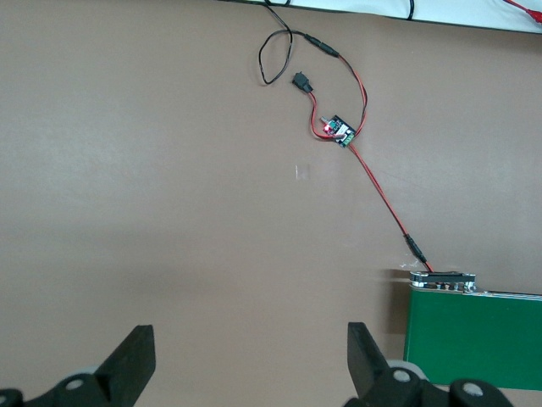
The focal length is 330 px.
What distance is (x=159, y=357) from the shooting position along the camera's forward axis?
584 mm

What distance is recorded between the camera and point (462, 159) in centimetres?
58.7

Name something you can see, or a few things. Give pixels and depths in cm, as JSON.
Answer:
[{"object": "small circuit board", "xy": [340, 131], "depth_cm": 56.8}]

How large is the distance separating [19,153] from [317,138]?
520 mm

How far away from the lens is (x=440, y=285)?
53.5cm

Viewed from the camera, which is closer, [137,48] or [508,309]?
[508,309]

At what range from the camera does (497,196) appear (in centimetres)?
59.0

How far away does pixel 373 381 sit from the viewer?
0.367 feet

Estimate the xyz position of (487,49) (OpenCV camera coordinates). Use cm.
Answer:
(38.2, -28.2, 58.2)

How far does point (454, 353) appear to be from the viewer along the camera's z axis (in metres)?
0.525

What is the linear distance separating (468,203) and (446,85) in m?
0.216

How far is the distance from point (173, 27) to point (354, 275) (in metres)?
0.540

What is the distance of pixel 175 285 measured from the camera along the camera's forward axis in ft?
1.906

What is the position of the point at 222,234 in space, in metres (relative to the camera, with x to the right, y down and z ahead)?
(-0.091, 0.048, 0.580)

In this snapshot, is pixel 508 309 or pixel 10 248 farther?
pixel 10 248

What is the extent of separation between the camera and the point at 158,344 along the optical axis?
0.583 metres

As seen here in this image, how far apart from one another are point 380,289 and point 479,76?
16.58 inches

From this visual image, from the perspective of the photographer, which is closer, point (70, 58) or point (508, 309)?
point (508, 309)
